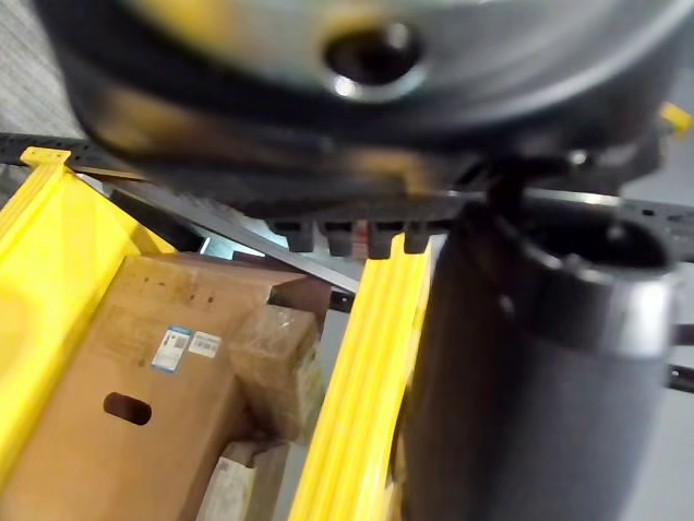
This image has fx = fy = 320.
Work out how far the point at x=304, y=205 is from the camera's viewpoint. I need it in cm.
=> 6.5cm.
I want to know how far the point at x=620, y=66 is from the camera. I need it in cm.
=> 4.0cm.
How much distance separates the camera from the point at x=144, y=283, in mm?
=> 560mm.
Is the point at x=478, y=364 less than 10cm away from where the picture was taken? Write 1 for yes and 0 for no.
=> 1
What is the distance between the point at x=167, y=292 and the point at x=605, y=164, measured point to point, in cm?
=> 59.4cm.
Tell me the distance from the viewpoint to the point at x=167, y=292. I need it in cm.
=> 54.0cm.
